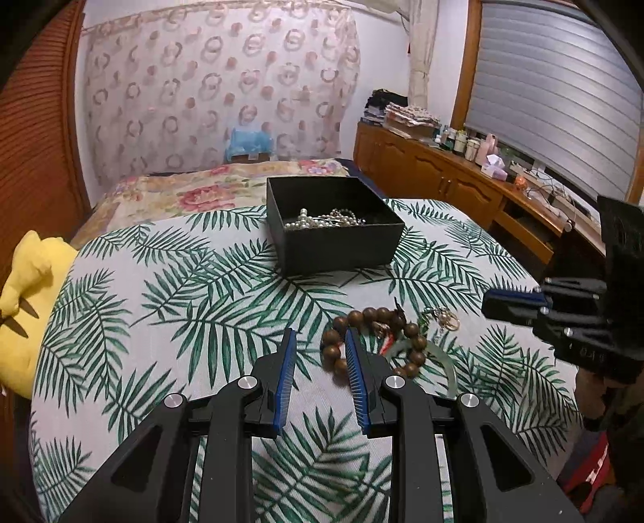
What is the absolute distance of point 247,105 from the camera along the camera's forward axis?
1564 mm

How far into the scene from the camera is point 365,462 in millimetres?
127

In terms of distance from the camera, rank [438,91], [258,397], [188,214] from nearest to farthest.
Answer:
[258,397] < [188,214] < [438,91]

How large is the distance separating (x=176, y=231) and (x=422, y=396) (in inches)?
12.75

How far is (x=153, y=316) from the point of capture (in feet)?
0.612

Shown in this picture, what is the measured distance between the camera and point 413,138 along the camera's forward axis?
1.504m

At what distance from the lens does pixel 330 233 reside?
0.733 ft

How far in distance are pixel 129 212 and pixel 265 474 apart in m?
1.116

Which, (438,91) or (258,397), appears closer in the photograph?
(258,397)

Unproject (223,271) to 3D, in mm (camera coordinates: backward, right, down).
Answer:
(-242, -101, -3)

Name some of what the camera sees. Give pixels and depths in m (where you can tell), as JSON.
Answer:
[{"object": "pale green bangle", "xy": [444, 362]}, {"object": "small metal trinket", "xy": [444, 319], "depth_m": 0.228}, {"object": "wooden bead bracelet", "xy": [372, 342]}]

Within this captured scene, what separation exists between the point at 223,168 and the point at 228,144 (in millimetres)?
712

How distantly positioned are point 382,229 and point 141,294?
0.253 m

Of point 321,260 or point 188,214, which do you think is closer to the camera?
point 321,260

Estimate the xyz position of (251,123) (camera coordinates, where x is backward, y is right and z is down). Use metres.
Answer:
(-1.678, -0.568, -1.215)

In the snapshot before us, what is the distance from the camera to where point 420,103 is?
5.303 feet

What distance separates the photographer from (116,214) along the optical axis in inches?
29.40

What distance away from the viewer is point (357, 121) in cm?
197.2
